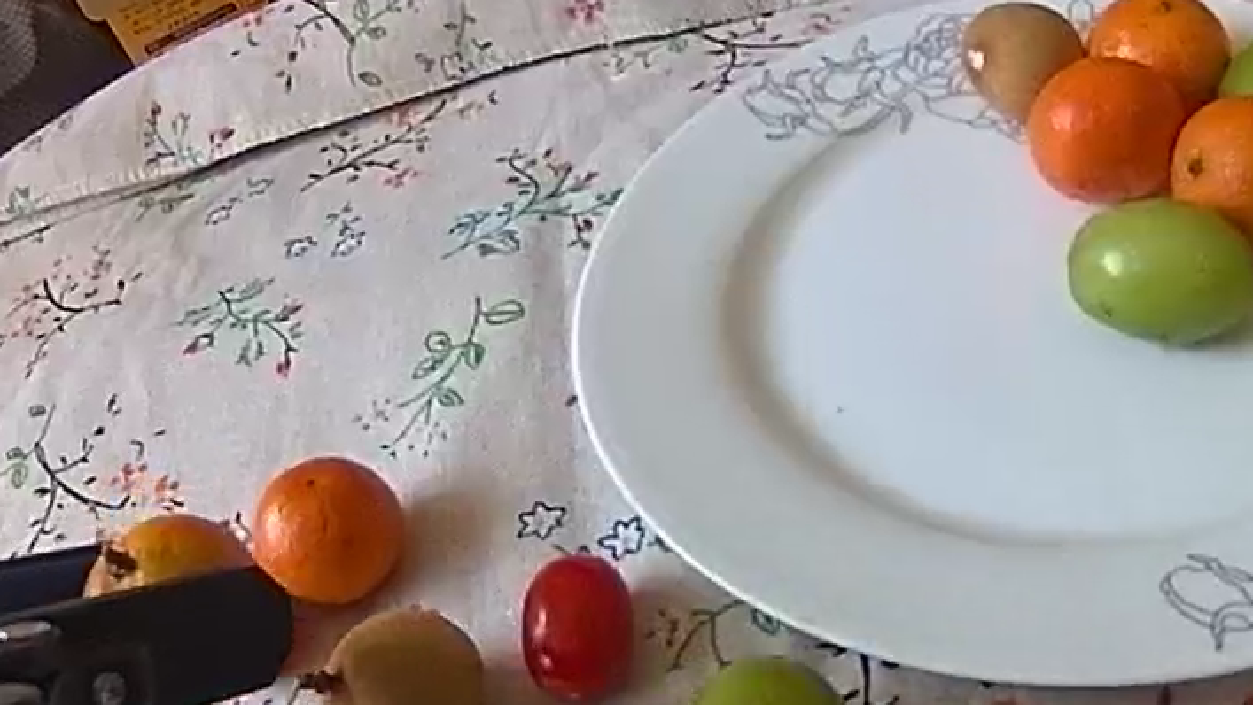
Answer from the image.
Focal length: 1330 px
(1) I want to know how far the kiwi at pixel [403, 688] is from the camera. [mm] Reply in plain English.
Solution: The kiwi at pixel [403, 688] appears at a camera distance of 215 millimetres.
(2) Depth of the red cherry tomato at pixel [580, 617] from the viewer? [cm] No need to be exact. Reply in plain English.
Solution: The camera sees the red cherry tomato at pixel [580, 617] at a depth of 22 centimetres.
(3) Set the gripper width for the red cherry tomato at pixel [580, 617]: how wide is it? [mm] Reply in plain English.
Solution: The span of the red cherry tomato at pixel [580, 617] from edge to edge is 19 millimetres.
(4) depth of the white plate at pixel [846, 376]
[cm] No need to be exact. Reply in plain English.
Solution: The white plate at pixel [846, 376] appears at a camera distance of 26 centimetres.
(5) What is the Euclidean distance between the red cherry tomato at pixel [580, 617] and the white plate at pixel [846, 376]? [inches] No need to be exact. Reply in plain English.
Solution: The distance separating the red cherry tomato at pixel [580, 617] and the white plate at pixel [846, 376] is roughly 3 inches.
